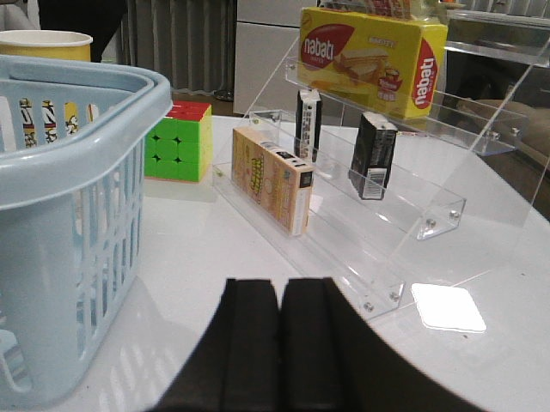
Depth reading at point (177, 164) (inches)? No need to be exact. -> 23 in.
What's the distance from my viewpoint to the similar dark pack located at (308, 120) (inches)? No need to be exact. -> 19 in.
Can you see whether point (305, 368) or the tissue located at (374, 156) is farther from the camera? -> The tissue located at (374, 156).
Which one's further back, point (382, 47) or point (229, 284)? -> Point (382, 47).
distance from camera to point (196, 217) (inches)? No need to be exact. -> 20 in.
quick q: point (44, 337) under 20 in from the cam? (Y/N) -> Y.
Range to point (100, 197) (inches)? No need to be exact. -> 10 in.
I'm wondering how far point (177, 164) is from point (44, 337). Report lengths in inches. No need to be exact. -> 14 in.
